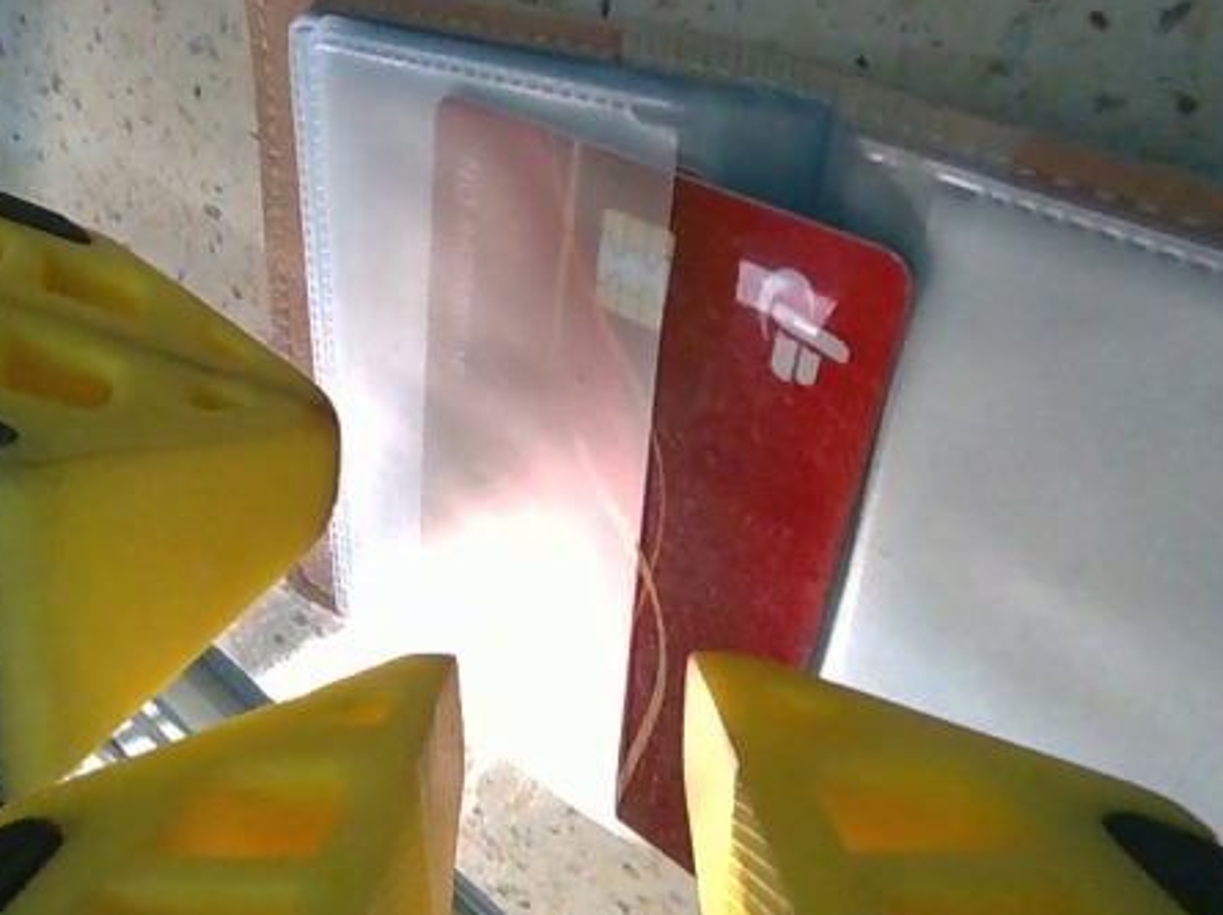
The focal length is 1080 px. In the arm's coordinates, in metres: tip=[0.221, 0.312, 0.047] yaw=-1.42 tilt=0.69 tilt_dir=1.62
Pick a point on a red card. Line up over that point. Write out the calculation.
Red card: at (773, 435)
Spot straight below the gripper: (724, 571)
Offset right in the picture ≈ 0.005 m
Offset up in the picture ≈ 0.018 m
Picture right, in the arm's axes = (cos(yaw), sin(yaw)) = (cos(-1.42), sin(-1.42)) = (0.150, -0.989)
Picture up, in the arm's axes = (-sin(yaw), cos(yaw)) = (0.989, 0.150)
Move = offset right × picture right + offset up × picture up = 0.005 × (0.150, -0.989) + 0.018 × (0.989, 0.150) = (0.019, -0.002) m
New position = tip + move = (0.221, 0.312) + (0.019, -0.002) = (0.240, 0.310) m
Distance to move = √(0.019² + (-0.002)²) = 0.019 m
Lined up to begin with (within 0.02 m)? 0.019 < 0.02, so yes
